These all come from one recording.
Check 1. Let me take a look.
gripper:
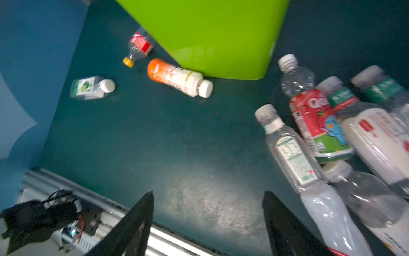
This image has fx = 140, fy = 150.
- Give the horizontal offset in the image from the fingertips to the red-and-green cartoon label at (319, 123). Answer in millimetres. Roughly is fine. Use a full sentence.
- The horizontal offset in the image from the tool tip to the red-and-green cartoon label at (319, 123) is 204 mm to the right.
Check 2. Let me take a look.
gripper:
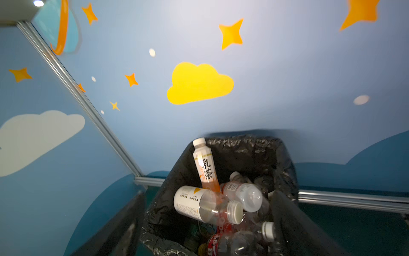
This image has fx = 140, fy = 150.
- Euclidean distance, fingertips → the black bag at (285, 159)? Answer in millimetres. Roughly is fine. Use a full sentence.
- The Euclidean distance from the gripper fingertips to the black bag at (285, 159) is 290 mm.
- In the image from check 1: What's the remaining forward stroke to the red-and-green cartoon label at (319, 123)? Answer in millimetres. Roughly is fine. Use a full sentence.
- Depth-wise, along the approach, the red-and-green cartoon label at (319, 123) lies in front of the fingers by 158 mm.
